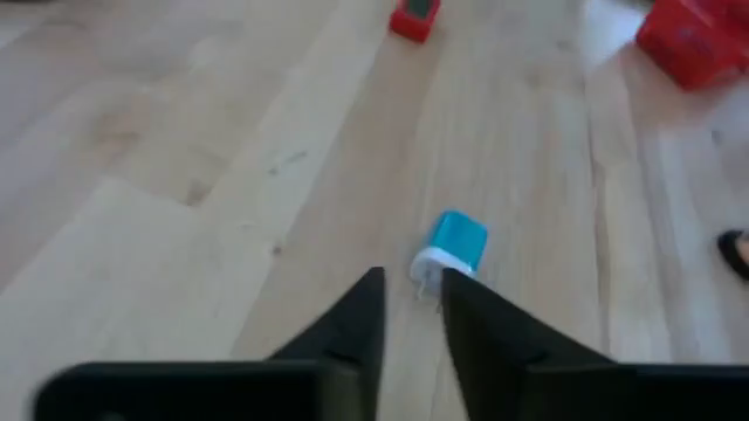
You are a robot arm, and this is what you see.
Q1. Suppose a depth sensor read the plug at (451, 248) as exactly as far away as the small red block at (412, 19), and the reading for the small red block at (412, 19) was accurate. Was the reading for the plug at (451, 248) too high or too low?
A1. Too high.

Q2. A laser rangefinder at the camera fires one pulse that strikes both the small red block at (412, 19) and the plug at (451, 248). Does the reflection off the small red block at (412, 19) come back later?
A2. Yes.

